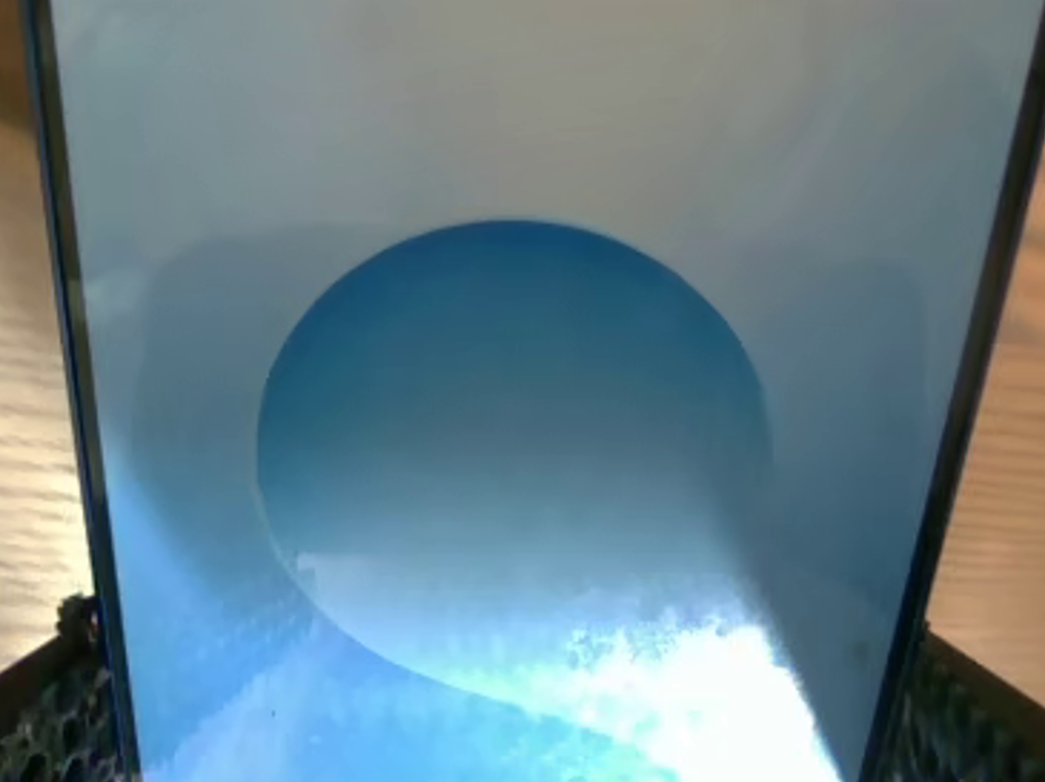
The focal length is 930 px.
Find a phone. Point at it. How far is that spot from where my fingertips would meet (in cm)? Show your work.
Where the fingertips would meet: at (495, 686), depth ~ 9.5 cm
Phone: at (545, 124), depth ~ 6.8 cm
Ahead = object depth - fingertip depth = 6.8 - 9.5 = -2.7 cm
Right of the fingertips ~ 0.4 cm
Down from the fingertips ~ -5.1 cm
Total distance = sqrt(ahead**2 + right**2 + down**2) = sqrt((-2.7)**2 + 0.4**2 + (-5.1)**2) = 5.8 cm
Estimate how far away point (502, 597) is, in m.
0.082
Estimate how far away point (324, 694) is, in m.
0.086
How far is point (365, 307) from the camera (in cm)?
7.4
